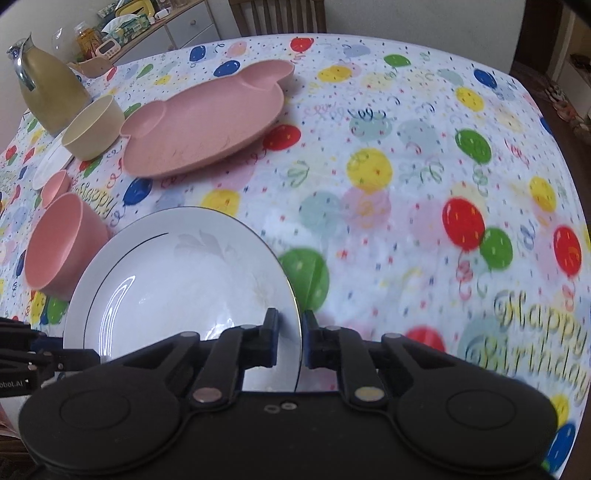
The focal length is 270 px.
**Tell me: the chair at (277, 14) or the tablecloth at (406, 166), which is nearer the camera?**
the tablecloth

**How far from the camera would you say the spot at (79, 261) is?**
around 0.191 m

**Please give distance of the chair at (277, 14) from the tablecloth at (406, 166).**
around 1.083 m

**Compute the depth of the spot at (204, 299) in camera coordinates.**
around 0.174 m

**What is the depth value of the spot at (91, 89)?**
around 0.504 m

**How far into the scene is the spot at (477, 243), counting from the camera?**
around 0.186 m

